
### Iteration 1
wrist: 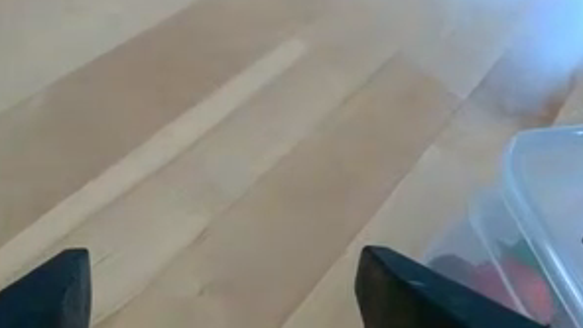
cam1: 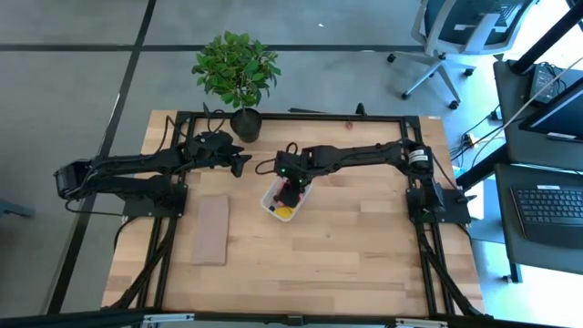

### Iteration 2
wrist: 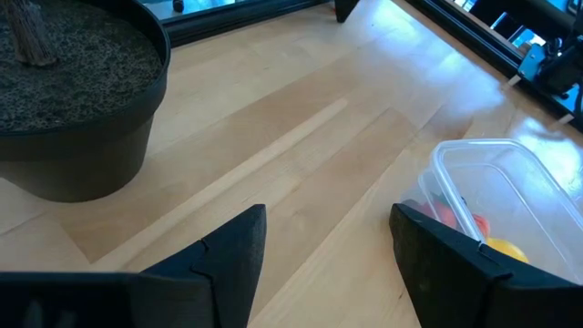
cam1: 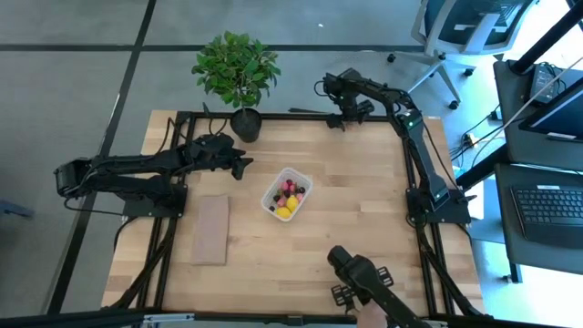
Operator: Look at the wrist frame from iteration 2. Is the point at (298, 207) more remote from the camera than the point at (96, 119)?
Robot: yes
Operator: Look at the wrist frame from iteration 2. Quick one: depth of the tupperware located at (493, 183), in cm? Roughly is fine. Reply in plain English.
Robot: I'd estimate 28 cm.
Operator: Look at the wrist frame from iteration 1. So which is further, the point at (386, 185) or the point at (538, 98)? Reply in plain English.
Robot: The point at (538, 98), I'd say.
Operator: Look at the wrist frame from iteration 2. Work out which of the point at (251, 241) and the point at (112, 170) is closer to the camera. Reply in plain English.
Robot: Looks like the point at (251, 241).
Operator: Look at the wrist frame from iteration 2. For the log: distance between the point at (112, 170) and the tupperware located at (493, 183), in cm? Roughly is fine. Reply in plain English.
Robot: They're about 32 cm apart.
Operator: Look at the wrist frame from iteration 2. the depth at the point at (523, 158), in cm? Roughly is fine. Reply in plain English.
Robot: Roughly 27 cm.
